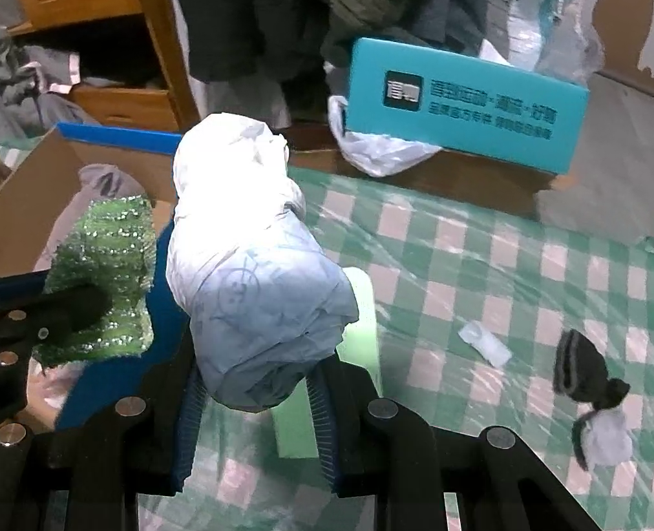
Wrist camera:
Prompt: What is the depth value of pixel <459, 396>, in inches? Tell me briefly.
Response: The camera sees pixel <459, 396> at a depth of 13in.

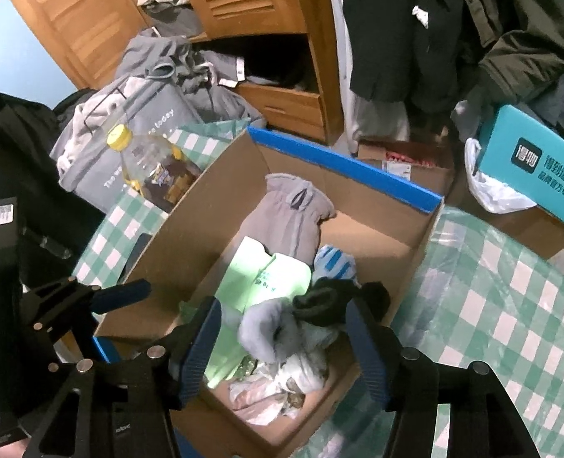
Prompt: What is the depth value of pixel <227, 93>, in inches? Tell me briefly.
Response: The camera sees pixel <227, 93> at a depth of 33in.

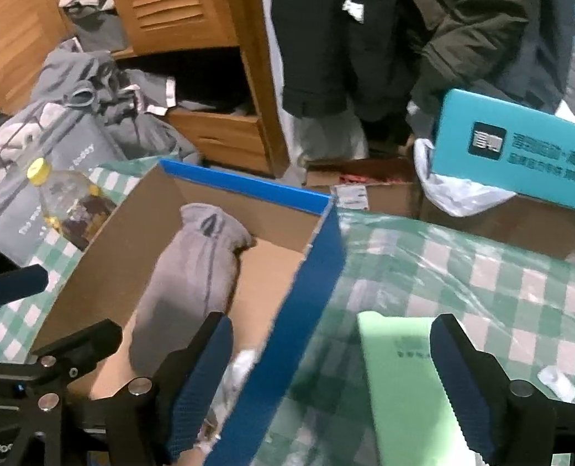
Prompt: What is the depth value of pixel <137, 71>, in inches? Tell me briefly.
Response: The camera sees pixel <137, 71> at a depth of 36in.

